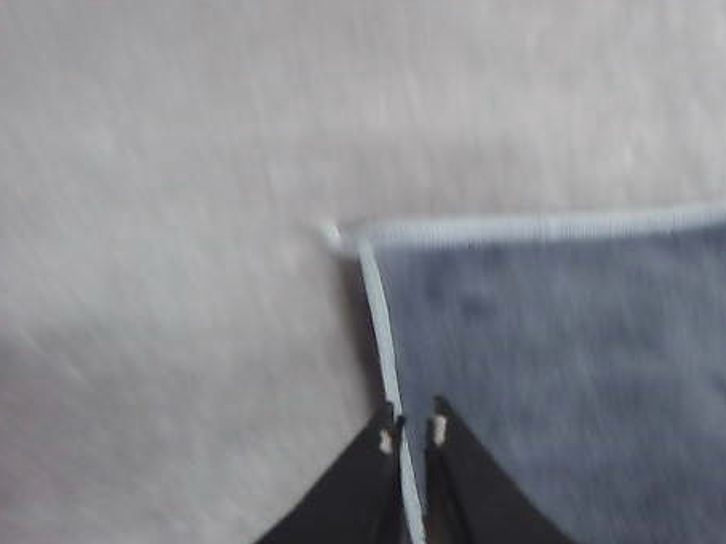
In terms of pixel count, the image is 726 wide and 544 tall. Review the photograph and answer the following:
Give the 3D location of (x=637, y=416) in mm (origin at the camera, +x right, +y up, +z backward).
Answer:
(118, -62, -309)

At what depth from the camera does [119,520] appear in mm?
229

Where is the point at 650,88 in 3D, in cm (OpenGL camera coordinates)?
(16.7, 10.7, -41.2)

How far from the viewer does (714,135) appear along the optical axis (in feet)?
1.36

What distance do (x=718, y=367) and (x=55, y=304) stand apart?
28.6cm

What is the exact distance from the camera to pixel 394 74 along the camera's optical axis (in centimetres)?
34.6

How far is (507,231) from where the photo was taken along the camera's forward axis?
32.9 centimetres

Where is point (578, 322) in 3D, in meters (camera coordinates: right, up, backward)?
(0.096, -0.023, -0.320)

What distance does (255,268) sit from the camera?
279 millimetres

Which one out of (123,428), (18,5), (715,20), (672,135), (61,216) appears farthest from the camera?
(715,20)

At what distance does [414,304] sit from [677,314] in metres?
0.14

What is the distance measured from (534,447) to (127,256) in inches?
6.69

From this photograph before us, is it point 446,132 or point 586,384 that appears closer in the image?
point 586,384

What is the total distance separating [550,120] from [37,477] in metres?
0.28

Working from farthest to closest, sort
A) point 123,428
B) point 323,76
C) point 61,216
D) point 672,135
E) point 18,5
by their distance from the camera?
1. point 672,135
2. point 323,76
3. point 18,5
4. point 61,216
5. point 123,428

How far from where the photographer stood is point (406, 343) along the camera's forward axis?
287 millimetres

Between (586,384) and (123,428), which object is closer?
(123,428)

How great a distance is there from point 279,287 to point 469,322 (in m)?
0.08

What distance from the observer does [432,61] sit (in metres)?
0.36

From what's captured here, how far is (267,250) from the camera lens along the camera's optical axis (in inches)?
11.18

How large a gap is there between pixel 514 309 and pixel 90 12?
0.21 meters

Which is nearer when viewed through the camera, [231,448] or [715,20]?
[231,448]

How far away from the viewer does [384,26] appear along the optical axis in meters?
0.36
